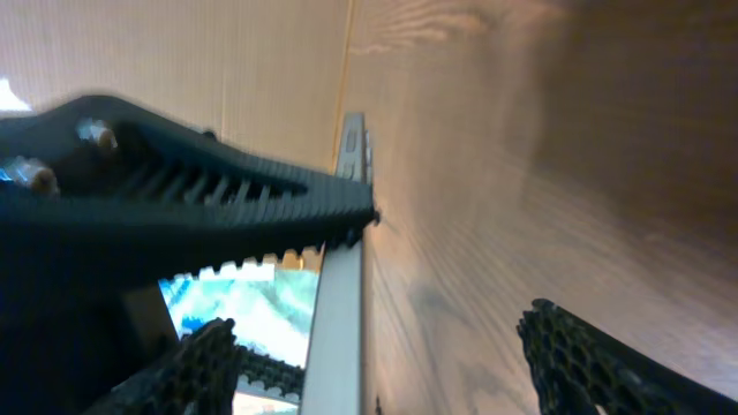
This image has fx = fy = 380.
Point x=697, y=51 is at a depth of one hundred twenty millimetres.
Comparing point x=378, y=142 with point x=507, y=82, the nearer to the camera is point x=507, y=82.
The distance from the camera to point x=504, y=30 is two hundred twenty-three millimetres.
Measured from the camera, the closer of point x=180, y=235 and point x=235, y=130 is point x=180, y=235.
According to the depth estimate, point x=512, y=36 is two hundred fifteen millimetres from the camera.
